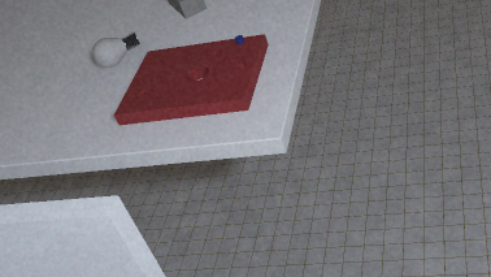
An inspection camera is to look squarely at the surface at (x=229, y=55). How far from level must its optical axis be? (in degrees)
90 deg
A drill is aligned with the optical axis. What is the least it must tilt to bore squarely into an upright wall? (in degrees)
38 deg
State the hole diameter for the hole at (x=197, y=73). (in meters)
0.037 metres
